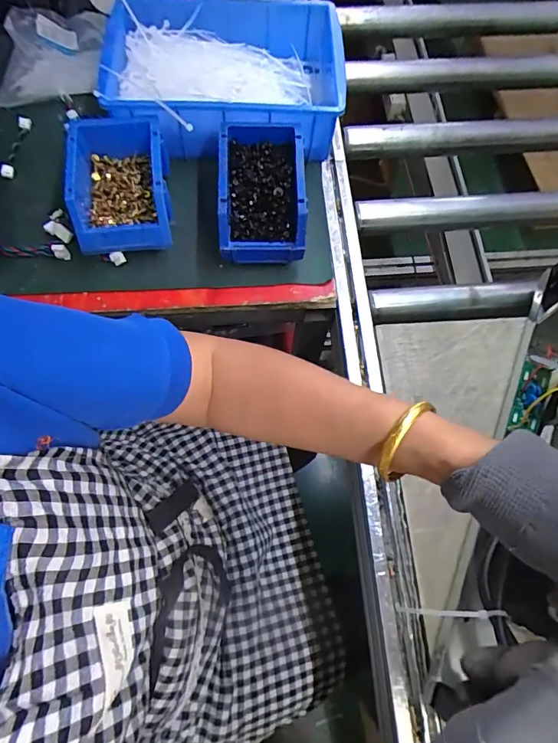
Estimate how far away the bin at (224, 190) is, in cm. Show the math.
Opposite edges: (262, 125), (262, 263)
True size ≈ 16.8 cm
Size in pixels = 263 − 125 = 138 px
Focal length ≈ 430 px
Depth = focal length × true size / size in pixels = 430 × 16.8 / 138 = 52.3 cm
